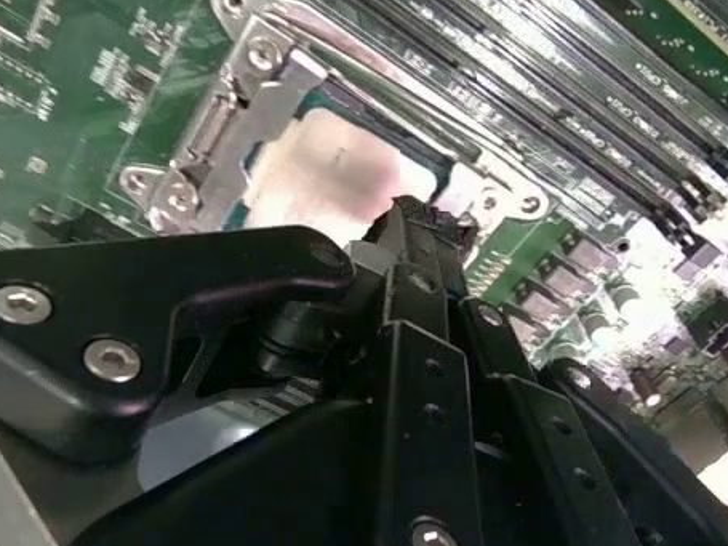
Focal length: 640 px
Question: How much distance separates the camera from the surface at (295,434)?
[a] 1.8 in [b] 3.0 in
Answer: b

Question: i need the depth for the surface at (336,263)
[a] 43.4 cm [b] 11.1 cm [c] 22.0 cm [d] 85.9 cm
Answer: b

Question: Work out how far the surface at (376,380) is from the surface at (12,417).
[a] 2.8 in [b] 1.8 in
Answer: b

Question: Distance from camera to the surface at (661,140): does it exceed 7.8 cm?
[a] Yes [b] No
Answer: a

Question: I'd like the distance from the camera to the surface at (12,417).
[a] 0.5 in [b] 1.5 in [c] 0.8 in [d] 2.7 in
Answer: d

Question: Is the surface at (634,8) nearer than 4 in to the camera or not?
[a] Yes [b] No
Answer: b

